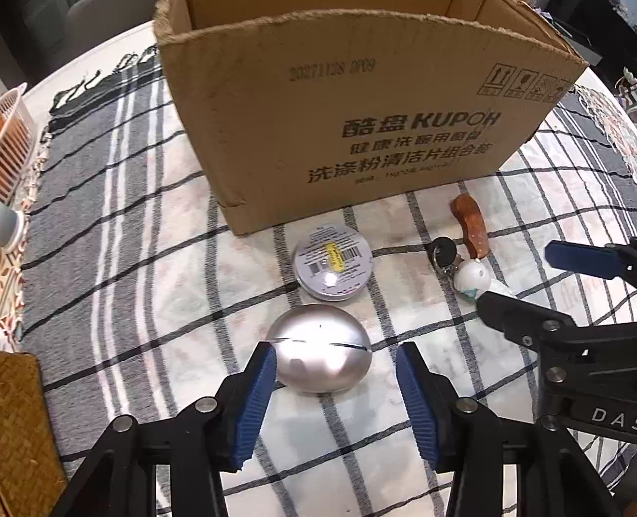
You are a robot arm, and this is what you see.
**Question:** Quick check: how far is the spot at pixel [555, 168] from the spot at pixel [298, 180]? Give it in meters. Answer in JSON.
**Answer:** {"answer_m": 0.307}

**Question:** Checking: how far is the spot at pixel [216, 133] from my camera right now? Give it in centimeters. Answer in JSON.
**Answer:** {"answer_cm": 10.5}

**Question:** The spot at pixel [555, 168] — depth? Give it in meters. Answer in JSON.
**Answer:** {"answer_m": 0.252}

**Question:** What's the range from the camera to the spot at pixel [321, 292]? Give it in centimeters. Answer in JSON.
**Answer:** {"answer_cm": 17.6}

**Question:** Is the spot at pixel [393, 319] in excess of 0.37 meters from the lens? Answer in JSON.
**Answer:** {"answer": false}

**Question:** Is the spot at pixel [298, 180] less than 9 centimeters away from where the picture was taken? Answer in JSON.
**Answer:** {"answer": false}

